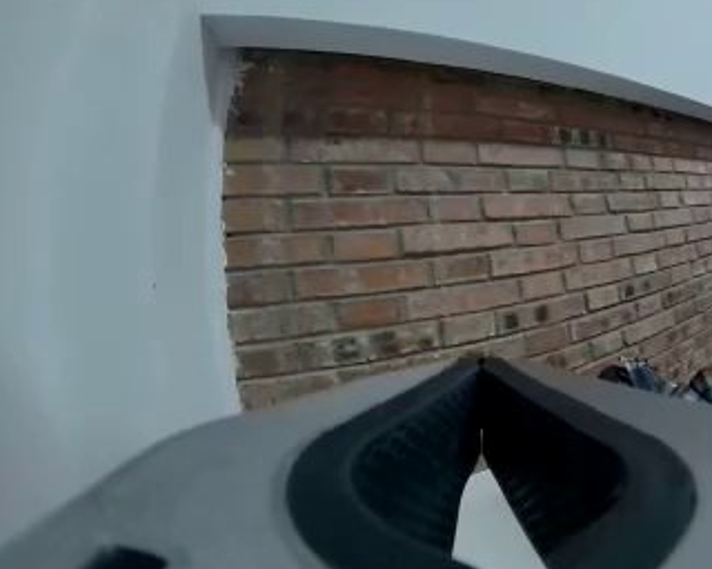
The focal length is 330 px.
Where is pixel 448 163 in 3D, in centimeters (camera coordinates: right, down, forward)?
(17.4, -23.7, 61.3)

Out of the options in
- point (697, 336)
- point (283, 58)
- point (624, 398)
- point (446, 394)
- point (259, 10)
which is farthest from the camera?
point (697, 336)

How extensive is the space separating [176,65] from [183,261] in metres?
0.248

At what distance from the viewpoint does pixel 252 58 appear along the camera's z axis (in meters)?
0.561

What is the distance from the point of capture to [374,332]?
61.5 centimetres

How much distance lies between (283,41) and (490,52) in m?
0.371

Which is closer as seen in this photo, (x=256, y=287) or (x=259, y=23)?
(x=259, y=23)

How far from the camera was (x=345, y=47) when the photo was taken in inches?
19.67

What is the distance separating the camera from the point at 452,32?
1.446ft

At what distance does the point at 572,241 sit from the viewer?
0.653 m

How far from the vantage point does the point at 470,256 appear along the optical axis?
629mm

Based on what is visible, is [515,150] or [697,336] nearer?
[515,150]

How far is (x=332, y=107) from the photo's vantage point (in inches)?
22.96

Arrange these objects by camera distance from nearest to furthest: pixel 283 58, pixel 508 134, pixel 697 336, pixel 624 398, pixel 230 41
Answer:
pixel 624 398 → pixel 230 41 → pixel 283 58 → pixel 508 134 → pixel 697 336

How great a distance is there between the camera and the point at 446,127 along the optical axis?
60.7 cm

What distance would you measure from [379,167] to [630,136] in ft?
2.452

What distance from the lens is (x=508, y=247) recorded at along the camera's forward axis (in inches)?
25.05

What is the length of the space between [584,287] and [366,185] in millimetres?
549

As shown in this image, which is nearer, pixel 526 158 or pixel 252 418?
pixel 252 418

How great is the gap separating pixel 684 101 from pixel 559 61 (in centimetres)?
53.5

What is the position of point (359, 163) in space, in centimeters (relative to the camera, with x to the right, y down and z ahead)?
(-0.1, -21.8, 59.7)

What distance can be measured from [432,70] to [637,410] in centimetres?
72.0

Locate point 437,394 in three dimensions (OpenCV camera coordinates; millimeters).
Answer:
(21, 31, 93)
